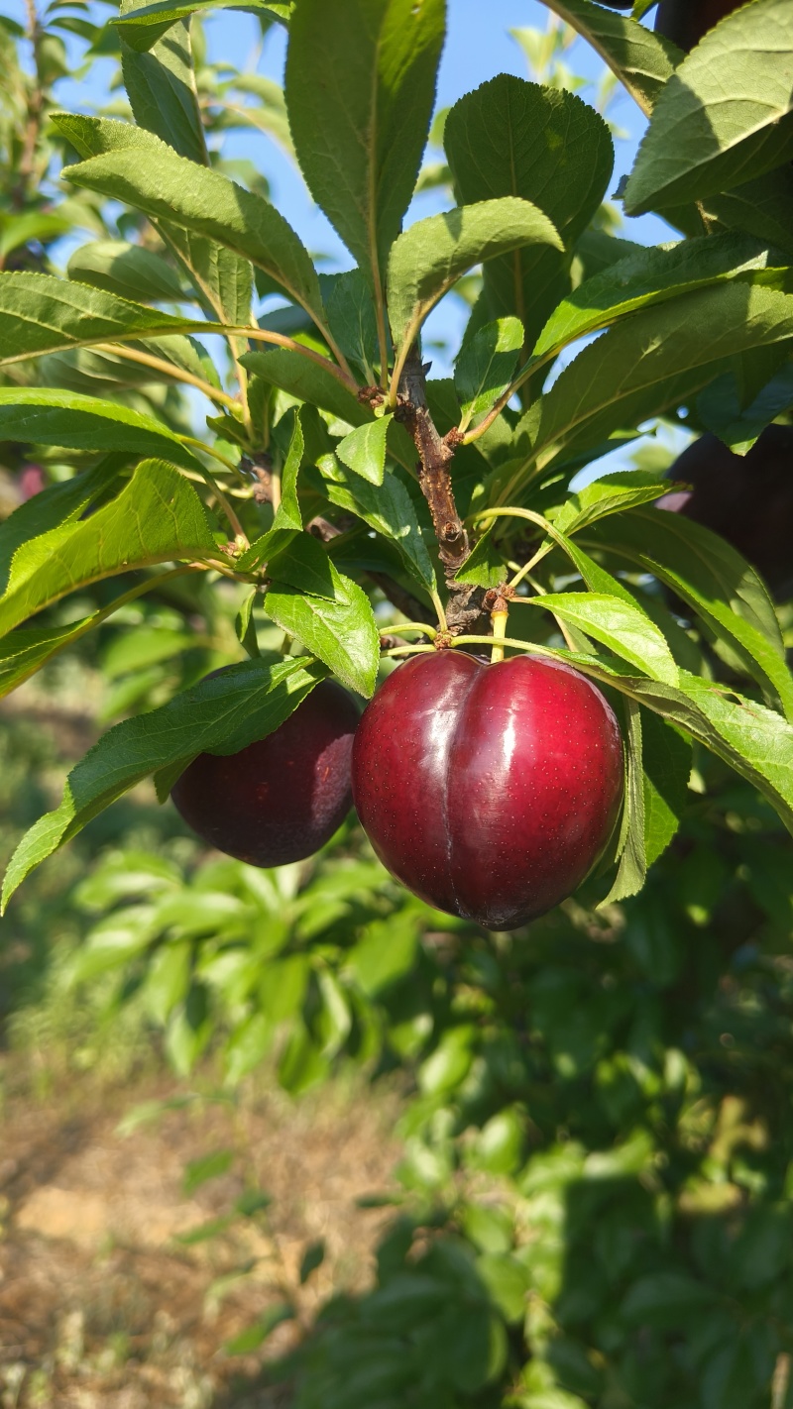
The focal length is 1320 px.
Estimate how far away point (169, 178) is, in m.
0.26
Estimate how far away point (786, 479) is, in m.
0.39
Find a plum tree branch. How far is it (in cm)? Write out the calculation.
Location: (437, 491)
Edge pixels: (411, 348), (468, 630)
Span in the image = sqrt((468 - 411)**2 + (630 - 348)**2) = 288 px
Physical span ~ 6.4 cm
Distance from the camera = focal length * physical span / span in the image = 1320 * 6.4 / 288 = 29.3 cm
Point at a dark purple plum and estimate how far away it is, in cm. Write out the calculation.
Location: (488, 782)
Edge pixels: (392, 675), (578, 884)
Span in the image = sqrt((578 - 392)**2 + (884 - 675)**2) = 280 px
Physical span ~ 5.8 cm
Distance from the camera = focal length * physical span / span in the image = 1320 * 5.8 / 280 = 27.3 cm
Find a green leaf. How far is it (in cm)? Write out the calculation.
Location: (534, 172)
Edge pixels: (522, 79), (531, 344)
Span in the image = sqrt((531 - 522)**2 + (344 - 79)**2) = 265 px
Physical span ~ 6.0 cm
Distance from the camera = focal length * physical span / span in the image = 1320 * 6.0 / 265 = 29.9 cm
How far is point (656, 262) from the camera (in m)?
0.28
